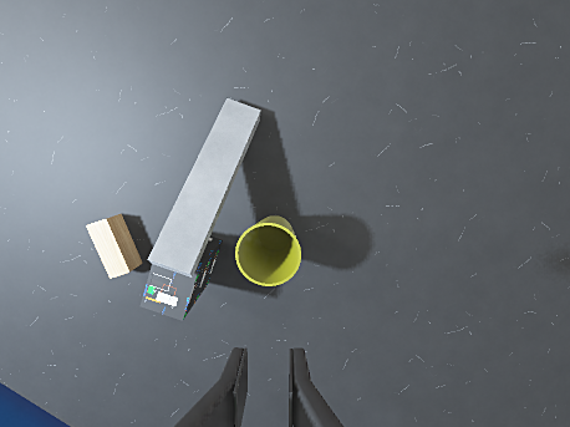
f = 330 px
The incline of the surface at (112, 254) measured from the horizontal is 1 deg.
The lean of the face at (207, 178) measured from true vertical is 57 deg.
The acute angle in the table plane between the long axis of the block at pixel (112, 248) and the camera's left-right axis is 71 deg.
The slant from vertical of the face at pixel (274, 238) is 90 deg.
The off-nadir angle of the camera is 10 deg.
